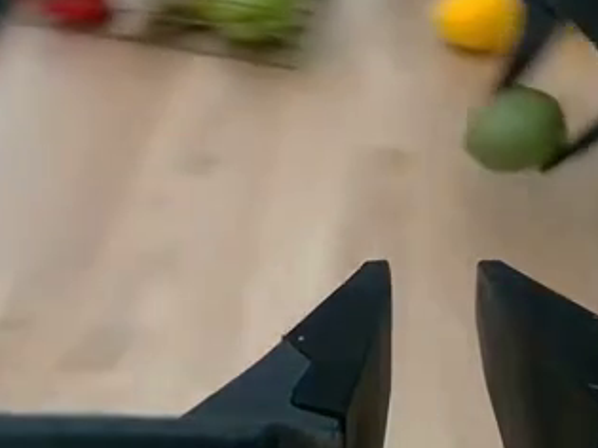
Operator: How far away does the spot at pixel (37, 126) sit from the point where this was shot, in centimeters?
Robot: About 46.8 centimeters.
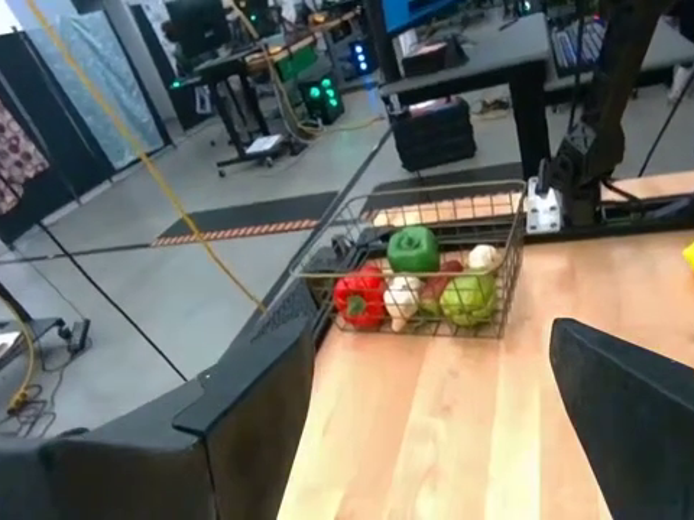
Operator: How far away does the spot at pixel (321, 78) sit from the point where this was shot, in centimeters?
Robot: About 528.8 centimeters.
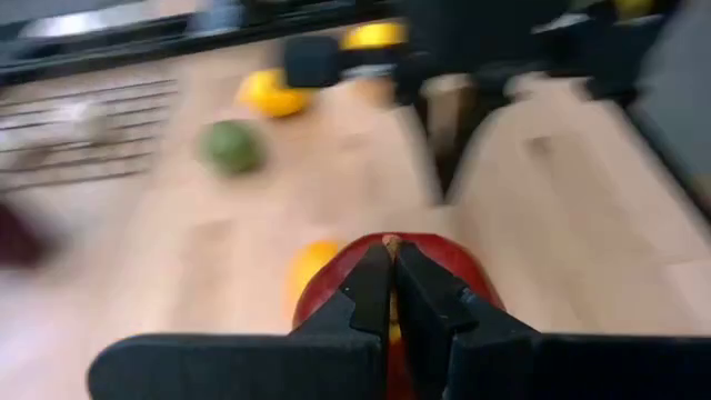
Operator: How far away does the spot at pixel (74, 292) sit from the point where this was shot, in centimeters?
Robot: About 31.0 centimeters.
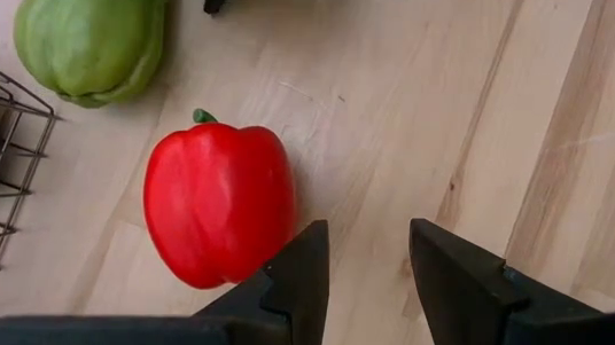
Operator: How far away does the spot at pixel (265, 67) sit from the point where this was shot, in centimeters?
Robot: About 24.1 centimeters.
